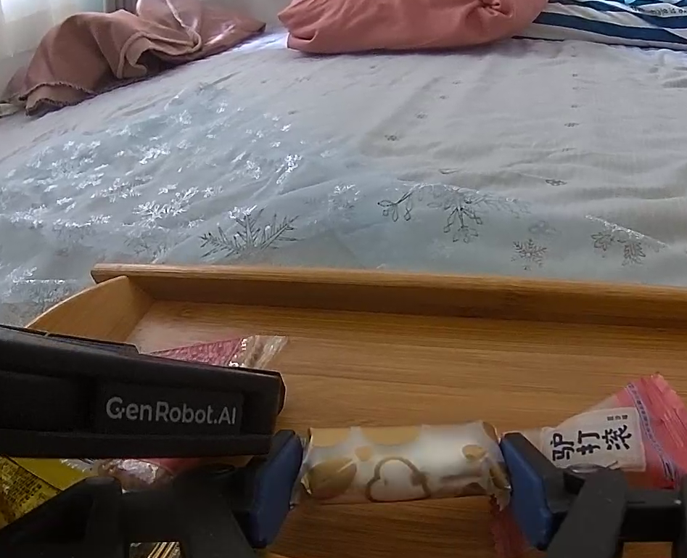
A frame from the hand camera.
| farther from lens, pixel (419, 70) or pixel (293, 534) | pixel (419, 70) |
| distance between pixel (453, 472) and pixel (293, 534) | 0.063 metres |
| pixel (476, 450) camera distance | 0.127 metres |
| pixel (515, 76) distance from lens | 0.664 metres |
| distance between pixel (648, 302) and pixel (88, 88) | 1.165 metres |
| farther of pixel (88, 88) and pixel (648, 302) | pixel (88, 88) |
